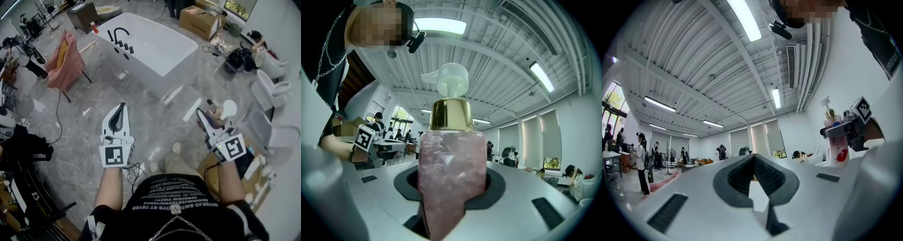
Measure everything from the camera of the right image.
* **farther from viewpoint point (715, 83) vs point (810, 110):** point (810, 110)
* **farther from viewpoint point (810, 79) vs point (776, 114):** point (776, 114)
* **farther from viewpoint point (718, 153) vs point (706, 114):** point (718, 153)
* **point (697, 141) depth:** 5.29 m
